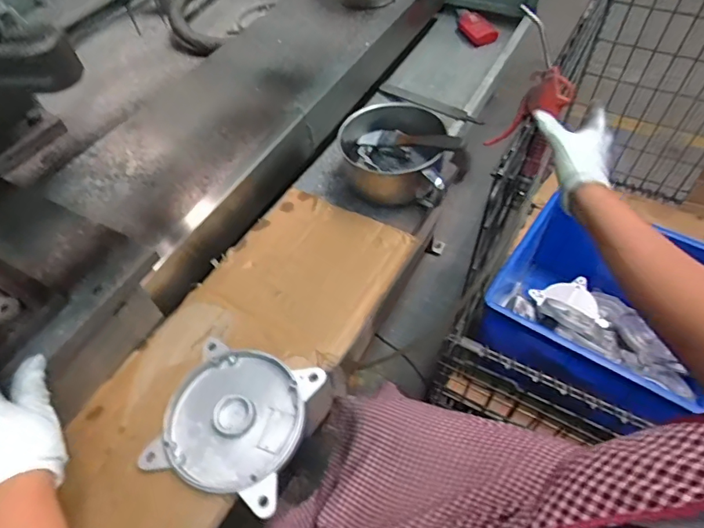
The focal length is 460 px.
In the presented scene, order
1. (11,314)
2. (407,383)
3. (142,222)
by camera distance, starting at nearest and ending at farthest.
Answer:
1. (11,314)
2. (142,222)
3. (407,383)

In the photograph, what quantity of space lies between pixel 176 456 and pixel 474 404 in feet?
2.533

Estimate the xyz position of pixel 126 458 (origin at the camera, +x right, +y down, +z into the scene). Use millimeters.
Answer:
(-229, 197, 468)

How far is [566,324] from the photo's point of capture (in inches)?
41.83

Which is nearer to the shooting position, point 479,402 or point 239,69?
point 239,69

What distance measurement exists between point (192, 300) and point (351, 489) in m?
0.327

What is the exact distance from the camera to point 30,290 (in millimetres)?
462

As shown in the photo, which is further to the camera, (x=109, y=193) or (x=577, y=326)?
(x=577, y=326)

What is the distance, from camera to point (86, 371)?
51.0cm

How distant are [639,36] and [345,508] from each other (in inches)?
57.76

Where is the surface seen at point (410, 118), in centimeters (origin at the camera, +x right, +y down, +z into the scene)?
(8.6, -21.3, 67.6)

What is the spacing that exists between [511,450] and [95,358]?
0.487m

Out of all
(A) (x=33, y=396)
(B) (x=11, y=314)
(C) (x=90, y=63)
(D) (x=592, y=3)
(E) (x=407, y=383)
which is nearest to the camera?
(A) (x=33, y=396)

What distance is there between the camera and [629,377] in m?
0.877

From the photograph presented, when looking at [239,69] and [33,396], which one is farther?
[239,69]

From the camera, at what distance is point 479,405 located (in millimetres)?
1048

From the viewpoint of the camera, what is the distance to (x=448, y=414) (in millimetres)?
645

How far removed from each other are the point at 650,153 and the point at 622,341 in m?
0.741

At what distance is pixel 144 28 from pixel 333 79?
2.356 feet

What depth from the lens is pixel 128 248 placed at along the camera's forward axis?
51.1cm

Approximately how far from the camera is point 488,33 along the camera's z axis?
3.369 feet

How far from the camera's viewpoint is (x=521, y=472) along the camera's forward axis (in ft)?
1.691

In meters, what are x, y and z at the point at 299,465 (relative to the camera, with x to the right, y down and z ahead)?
(-0.123, 0.471, 1.081)
